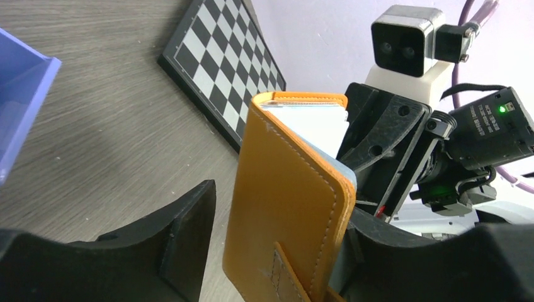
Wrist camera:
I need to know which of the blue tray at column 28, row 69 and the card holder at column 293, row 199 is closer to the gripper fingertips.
The card holder
